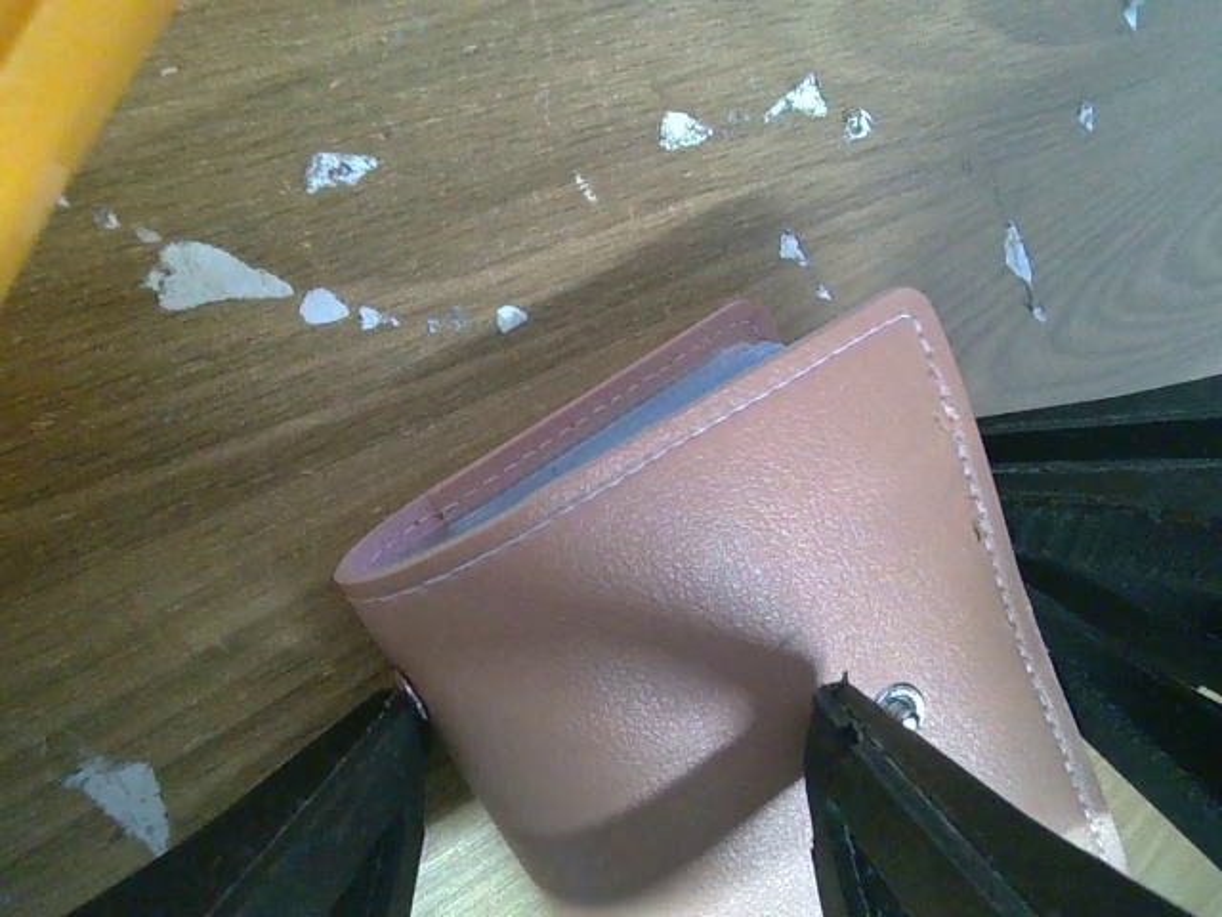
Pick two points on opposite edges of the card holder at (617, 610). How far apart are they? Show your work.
Real size ~ 7.7 cm
Opposite edges: (452, 748), (1011, 556)
Size in pixels = sqrt((1011 - 452)**2 + (748 - 556)**2) = 591 px
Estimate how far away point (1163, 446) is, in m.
0.106
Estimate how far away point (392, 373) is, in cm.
9.2
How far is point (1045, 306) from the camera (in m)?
0.154
